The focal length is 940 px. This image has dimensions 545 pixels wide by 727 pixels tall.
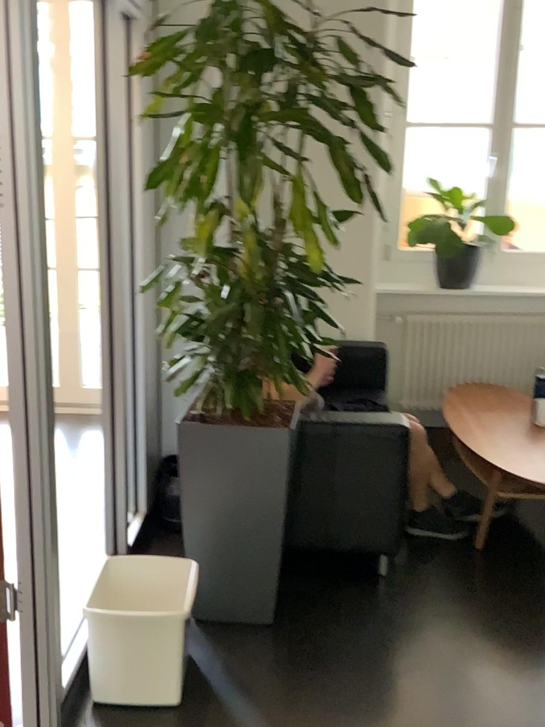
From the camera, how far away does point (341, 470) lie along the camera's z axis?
3.58 metres

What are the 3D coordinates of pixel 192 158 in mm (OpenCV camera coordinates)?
(-248, -629, 2910)

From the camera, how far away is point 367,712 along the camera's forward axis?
278cm

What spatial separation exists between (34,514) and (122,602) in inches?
19.6

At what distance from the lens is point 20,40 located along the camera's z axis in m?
2.23

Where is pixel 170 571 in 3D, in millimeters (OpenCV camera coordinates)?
(-330, 671, 2982)

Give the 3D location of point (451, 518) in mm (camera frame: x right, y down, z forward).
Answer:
(810, 704, 4243)

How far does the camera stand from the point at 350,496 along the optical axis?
3.60m

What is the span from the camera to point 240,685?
289 centimetres

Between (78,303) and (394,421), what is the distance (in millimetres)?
1269

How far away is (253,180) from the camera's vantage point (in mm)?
2904

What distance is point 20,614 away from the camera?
2462 mm

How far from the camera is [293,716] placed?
274 centimetres

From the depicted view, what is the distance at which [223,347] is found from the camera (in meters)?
3.08

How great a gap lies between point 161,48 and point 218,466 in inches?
52.3

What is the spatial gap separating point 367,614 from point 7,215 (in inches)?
77.9
